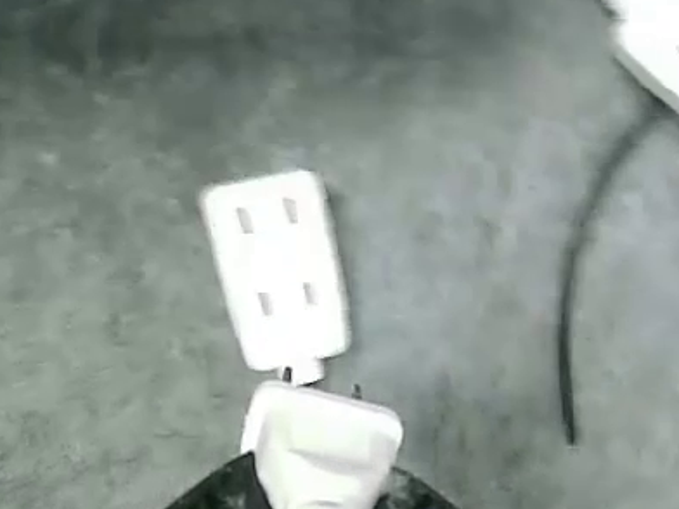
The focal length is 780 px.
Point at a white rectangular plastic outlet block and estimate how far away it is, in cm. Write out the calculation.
Pixel: (276, 272)
Edge pixels: (222, 293), (340, 264)
Size in the image = √((340 − 222)² + (293 − 264)²) = 122 px
Actual size ≈ 3.2 cm
Depth = focal length × actual size / size in the image = 780 × 3.2 / 122 = 20.5 cm
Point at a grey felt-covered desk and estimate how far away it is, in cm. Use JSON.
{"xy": [7, 298], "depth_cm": 20.6}
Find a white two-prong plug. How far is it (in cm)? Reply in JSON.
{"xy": [317, 470], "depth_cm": 11.5}
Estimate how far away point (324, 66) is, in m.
0.209
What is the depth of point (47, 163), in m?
0.200
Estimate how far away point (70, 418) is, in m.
0.218
